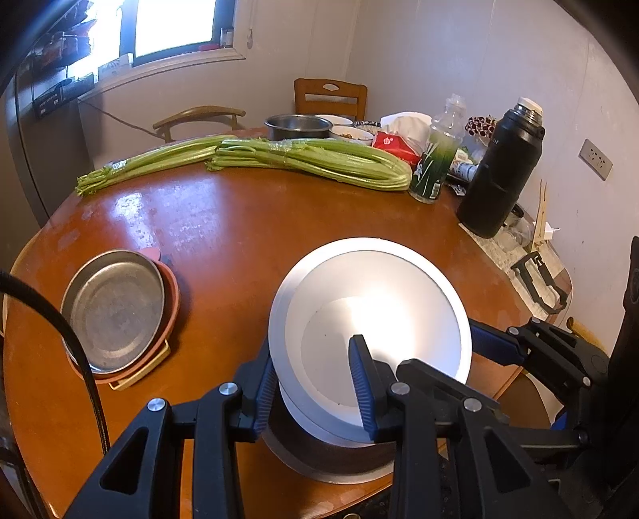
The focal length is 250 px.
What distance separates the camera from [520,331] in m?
0.11

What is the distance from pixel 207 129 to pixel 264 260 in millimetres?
1208

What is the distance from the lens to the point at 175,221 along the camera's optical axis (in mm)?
324

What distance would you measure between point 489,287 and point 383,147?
354 mm

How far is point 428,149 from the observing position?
0.37 m

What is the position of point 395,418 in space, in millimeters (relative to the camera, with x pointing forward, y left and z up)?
(68, -26, -46)

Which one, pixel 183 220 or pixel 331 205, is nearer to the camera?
pixel 183 220

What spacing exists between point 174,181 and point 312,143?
28.5 centimetres

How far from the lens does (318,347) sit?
0.14m

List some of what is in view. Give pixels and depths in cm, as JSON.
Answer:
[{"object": "pink plate", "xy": [170, 298], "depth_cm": 20.7}, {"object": "steel plate", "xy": [114, 310], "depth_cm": 19.3}, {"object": "white bowl", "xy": [372, 315], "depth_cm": 15.5}]

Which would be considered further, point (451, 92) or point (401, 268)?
point (451, 92)

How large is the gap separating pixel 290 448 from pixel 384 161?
45.5 cm

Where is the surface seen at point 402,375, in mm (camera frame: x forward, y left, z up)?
(103, -40, -45)

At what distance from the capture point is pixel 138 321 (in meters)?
0.20

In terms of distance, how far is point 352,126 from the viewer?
1.885 feet

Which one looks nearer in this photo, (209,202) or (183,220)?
(183,220)

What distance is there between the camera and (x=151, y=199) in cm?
35.5

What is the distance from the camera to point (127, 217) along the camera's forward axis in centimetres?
32.0
